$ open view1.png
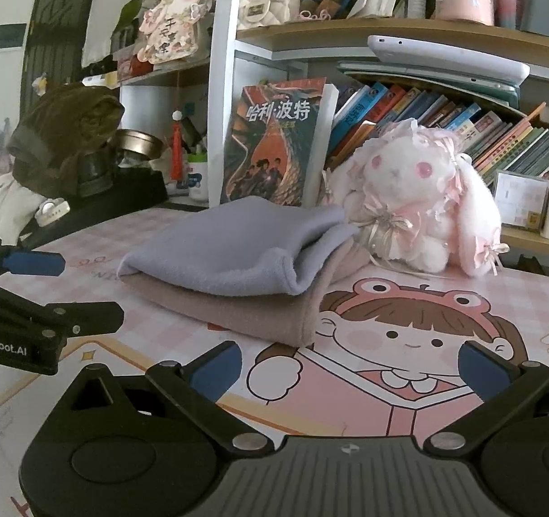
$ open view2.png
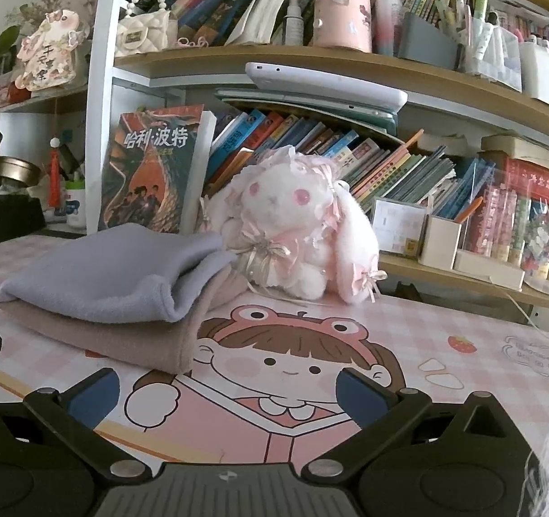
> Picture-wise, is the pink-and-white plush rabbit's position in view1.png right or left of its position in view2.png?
Right
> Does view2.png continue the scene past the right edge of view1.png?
Yes
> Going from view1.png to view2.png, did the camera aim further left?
No
